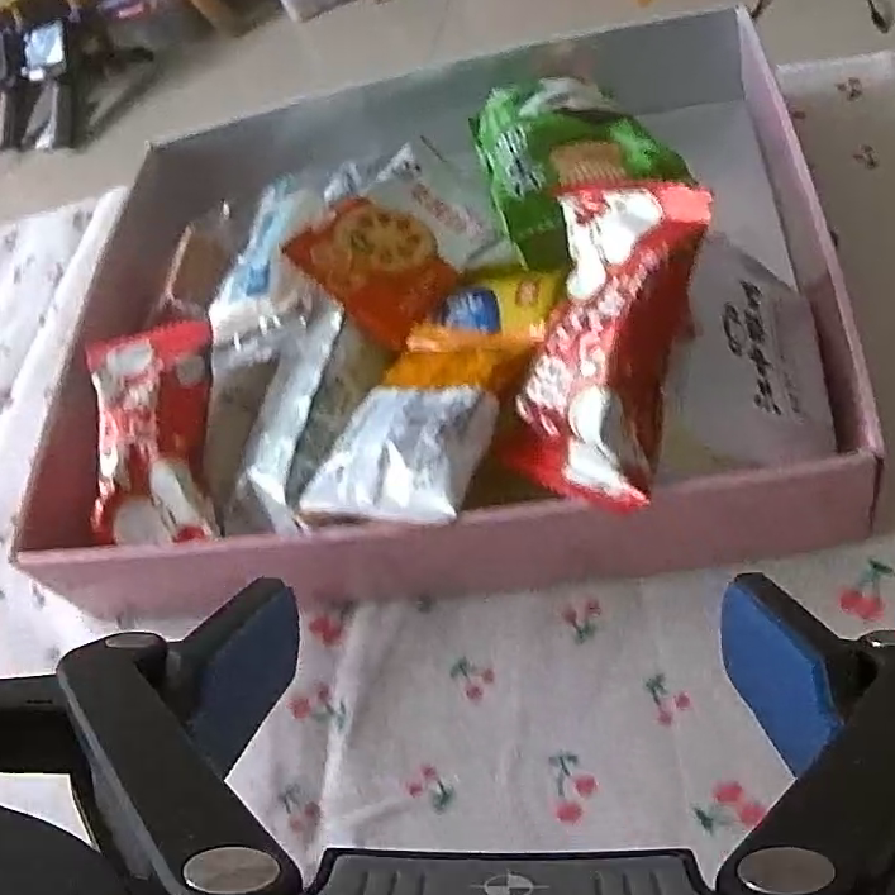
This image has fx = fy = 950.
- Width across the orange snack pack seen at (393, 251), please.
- about 4.5 cm
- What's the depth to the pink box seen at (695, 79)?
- about 34.5 cm
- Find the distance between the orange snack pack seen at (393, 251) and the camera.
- about 29.8 cm
